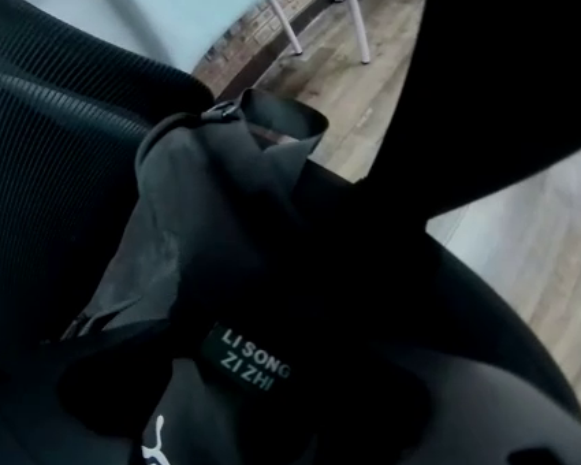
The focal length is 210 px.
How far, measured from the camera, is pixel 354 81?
2.163 feet

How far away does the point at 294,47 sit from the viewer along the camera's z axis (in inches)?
30.18

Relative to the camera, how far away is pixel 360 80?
654mm

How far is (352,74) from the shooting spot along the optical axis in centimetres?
66.9

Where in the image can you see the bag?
[209,220]

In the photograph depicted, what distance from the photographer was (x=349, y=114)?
0.635 meters
